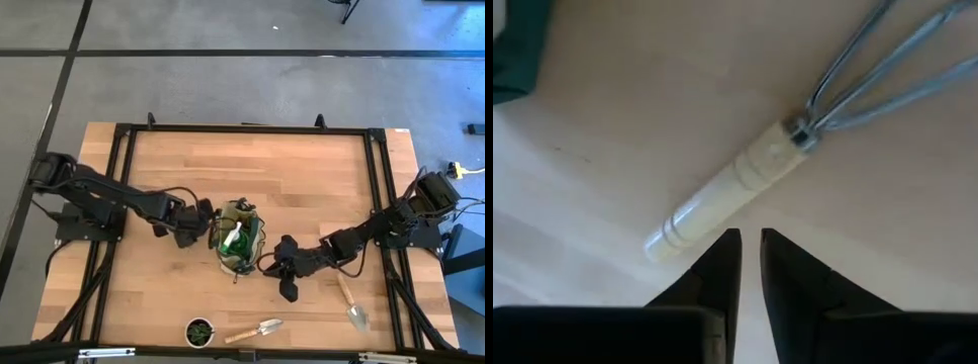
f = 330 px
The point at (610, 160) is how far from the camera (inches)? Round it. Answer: 6
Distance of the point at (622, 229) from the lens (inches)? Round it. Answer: 7
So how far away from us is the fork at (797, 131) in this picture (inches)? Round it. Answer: 5
